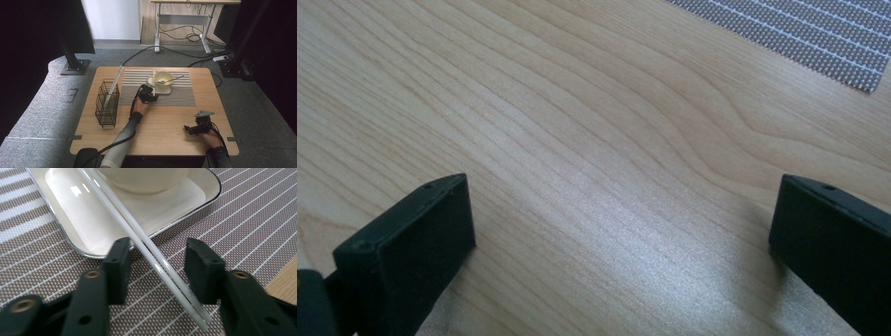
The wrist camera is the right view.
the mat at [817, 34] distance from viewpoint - 0.14 m
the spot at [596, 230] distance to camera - 0.10 m
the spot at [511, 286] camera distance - 0.09 m
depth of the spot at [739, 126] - 0.11 m
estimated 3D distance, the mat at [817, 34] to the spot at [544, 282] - 0.16 m
